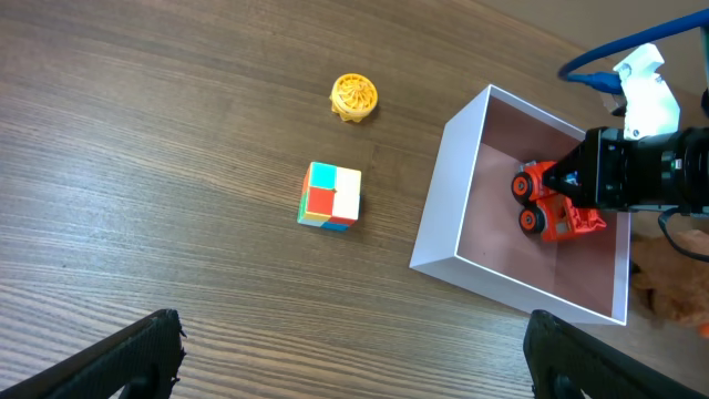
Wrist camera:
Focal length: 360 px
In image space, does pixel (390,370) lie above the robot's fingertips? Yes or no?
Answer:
no
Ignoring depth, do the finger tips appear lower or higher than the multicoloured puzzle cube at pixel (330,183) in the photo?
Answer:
lower
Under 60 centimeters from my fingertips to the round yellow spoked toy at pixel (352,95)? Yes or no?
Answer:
yes
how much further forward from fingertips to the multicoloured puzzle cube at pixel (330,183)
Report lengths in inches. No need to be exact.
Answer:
about 9 inches
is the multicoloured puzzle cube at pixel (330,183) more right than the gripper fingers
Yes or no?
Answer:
no
